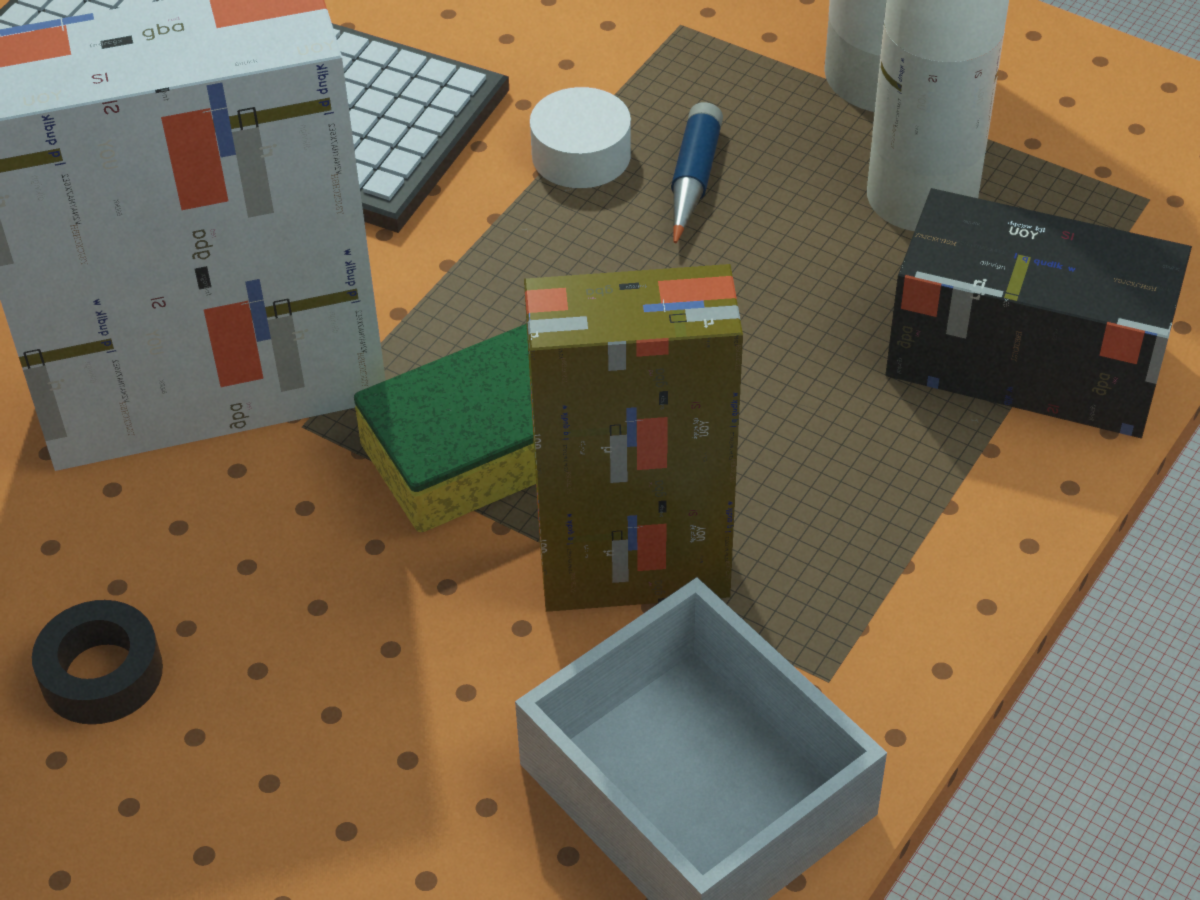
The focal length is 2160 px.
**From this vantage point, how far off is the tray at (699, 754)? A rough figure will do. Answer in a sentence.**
From where the picture was taken, the tray at (699, 754) is about 37 in away.

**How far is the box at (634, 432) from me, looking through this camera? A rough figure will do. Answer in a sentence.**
In camera coordinates, the box at (634, 432) has a depth of 35 in.

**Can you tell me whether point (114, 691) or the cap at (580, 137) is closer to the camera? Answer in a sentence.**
Between point (114, 691) and the cap at (580, 137), the one more in the foreground is point (114, 691).

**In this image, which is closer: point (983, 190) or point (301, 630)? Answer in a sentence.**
Looking at point (983, 190) and point (301, 630), the camera sits closer to point (301, 630).

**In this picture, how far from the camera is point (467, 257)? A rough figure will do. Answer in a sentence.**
Looking through the camera, point (467, 257) is about 45 in away.

